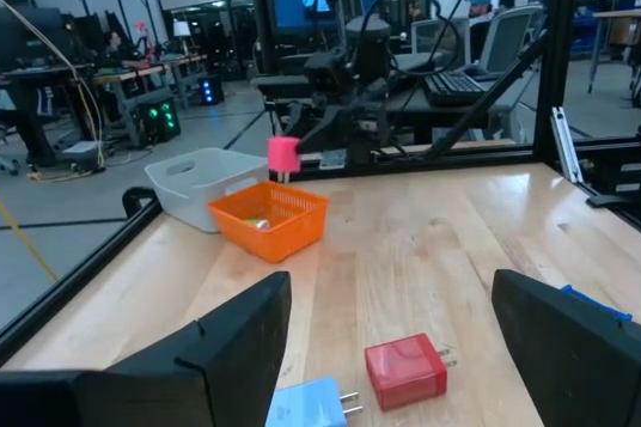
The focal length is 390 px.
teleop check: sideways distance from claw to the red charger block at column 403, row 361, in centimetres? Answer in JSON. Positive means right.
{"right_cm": 2.8}
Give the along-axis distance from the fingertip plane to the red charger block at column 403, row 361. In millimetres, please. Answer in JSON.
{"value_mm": 152}
